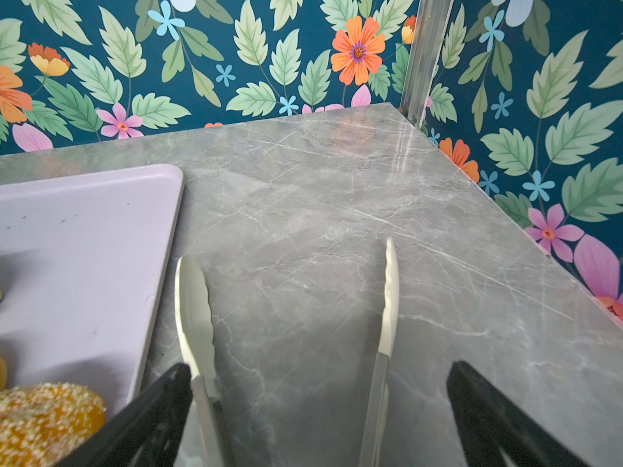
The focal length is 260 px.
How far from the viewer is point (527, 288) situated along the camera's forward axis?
20.4cm

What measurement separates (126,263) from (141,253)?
1.3 centimetres

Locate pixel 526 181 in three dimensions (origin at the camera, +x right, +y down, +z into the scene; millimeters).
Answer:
(253, -57, 300)

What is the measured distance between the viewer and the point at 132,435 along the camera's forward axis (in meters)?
0.070

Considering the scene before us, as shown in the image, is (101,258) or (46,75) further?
(46,75)

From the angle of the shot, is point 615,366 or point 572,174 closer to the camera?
point 615,366

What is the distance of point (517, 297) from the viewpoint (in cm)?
20.0

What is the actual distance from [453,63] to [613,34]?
193 mm

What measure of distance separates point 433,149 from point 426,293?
211mm

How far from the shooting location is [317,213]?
270 mm

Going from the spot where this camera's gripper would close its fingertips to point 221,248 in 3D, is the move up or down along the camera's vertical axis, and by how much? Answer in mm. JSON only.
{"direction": "up", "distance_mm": 35}

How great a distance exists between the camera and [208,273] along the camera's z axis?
0.746 ft

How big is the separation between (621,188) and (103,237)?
0.469 metres

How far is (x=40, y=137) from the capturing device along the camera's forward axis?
1.283ft

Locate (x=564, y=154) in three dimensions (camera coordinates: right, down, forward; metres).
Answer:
(0.255, -0.075, 0.255)

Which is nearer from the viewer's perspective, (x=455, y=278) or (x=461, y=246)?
(x=455, y=278)

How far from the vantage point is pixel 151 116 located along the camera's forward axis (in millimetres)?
401

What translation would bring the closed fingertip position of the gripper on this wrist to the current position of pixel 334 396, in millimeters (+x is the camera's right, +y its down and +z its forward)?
(13, 46, 68)

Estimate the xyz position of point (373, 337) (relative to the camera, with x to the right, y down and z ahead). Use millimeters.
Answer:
(44, 68, 186)

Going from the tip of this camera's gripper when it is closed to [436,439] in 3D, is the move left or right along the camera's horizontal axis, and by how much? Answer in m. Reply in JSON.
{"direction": "right", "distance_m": 0.068}

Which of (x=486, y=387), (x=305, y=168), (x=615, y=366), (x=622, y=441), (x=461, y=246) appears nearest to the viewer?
(x=486, y=387)

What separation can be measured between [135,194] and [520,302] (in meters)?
0.380

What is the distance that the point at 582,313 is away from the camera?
0.189 metres

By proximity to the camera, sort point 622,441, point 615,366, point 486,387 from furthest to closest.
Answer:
point 615,366 > point 622,441 > point 486,387

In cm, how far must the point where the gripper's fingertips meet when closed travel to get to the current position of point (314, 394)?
8.3

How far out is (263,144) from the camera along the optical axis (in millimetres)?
363

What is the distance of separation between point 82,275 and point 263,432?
0.640ft
